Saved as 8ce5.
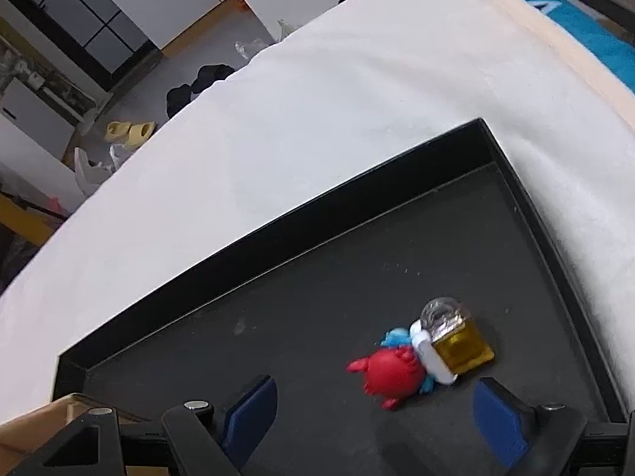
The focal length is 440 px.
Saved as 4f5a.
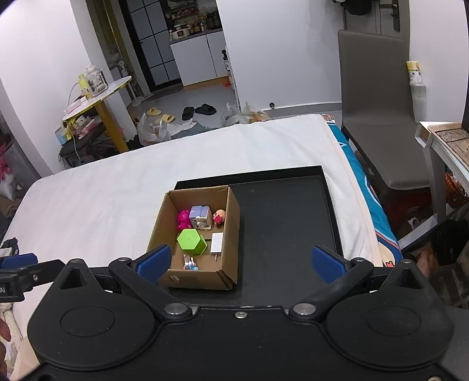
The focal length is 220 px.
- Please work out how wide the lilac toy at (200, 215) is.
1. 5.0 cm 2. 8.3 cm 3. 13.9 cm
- 1
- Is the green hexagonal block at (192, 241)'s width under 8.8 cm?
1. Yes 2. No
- 1
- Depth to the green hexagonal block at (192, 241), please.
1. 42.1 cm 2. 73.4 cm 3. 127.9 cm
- 1
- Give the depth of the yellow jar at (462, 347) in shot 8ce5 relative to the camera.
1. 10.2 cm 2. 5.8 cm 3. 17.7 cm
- 3
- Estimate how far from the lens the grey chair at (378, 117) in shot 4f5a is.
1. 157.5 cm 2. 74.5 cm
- 2
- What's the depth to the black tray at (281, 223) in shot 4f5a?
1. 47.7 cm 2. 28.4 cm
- 1
